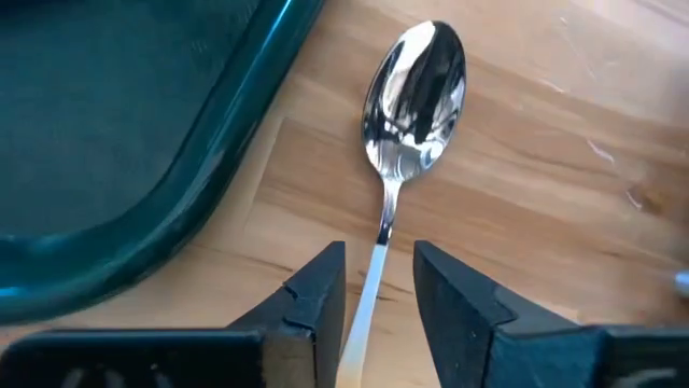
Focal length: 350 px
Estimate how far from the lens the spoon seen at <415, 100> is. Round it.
12 cm
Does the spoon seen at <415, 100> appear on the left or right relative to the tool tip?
Right
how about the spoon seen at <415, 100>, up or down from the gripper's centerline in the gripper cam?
Up
